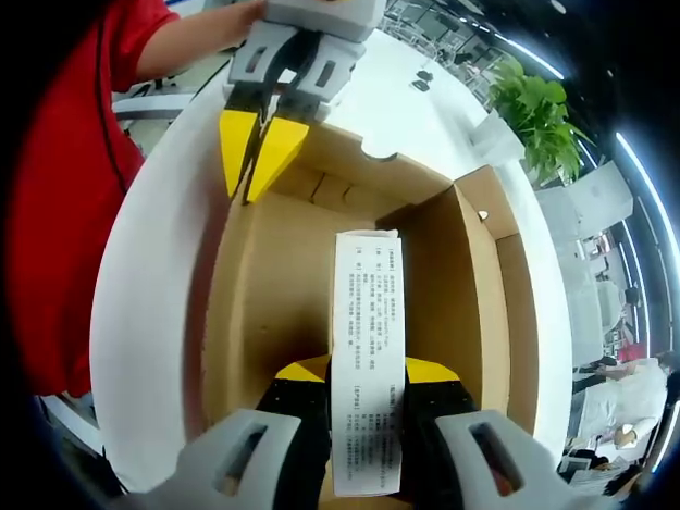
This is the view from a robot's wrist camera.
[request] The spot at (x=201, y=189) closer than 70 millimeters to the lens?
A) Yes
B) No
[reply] B
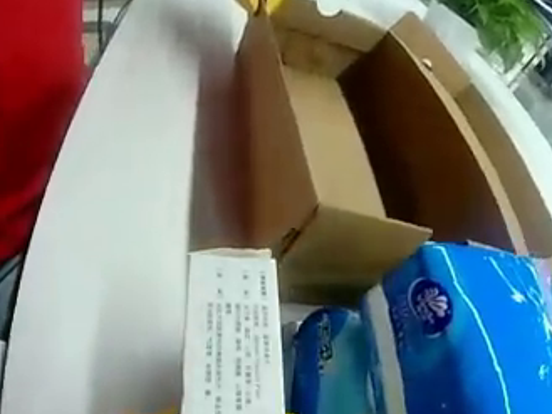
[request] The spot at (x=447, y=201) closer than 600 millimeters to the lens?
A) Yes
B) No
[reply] A
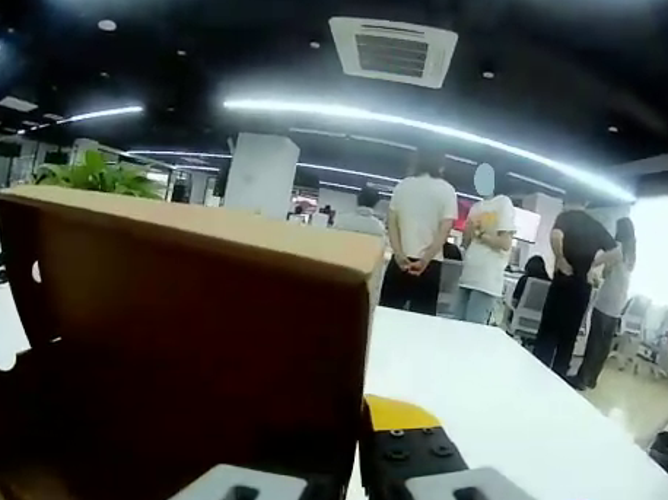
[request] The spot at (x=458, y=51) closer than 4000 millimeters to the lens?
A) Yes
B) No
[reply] A
